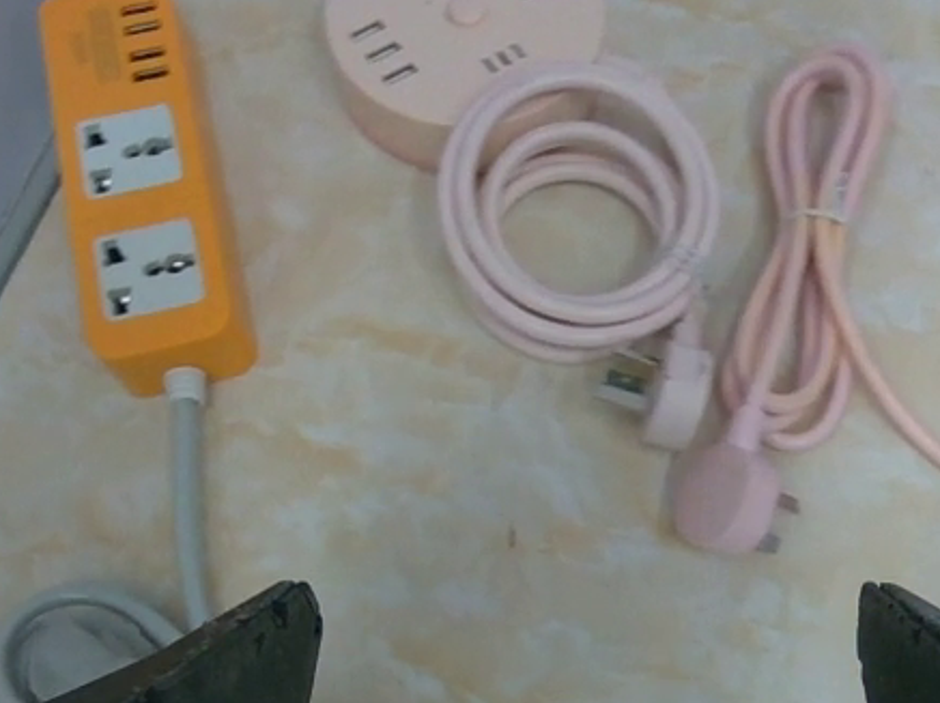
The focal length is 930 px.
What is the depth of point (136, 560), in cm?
31.5
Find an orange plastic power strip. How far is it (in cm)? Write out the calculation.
Pixel: (162, 293)
Opposite edges: (66, 202), (217, 170)
Size in the image = sqrt((217 - 66)^2 + (202 - 170)^2) = 154 px
True size ≈ 5.2 cm
Depth = focal length * true size / size in the image = 930 * 5.2 / 154 = 31.4 cm
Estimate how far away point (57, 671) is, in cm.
29.5
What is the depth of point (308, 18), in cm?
38.6
